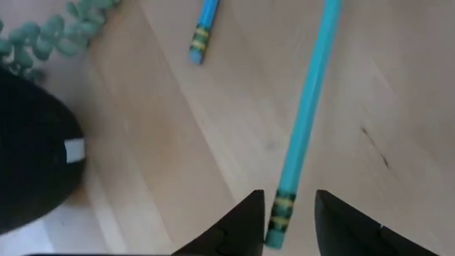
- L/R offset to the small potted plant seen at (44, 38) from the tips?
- Left by 5.6 inches.
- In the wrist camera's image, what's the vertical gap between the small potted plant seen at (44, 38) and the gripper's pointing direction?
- Up by 2.6 inches.
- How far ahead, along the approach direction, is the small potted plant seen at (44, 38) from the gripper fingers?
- 3.0 inches.
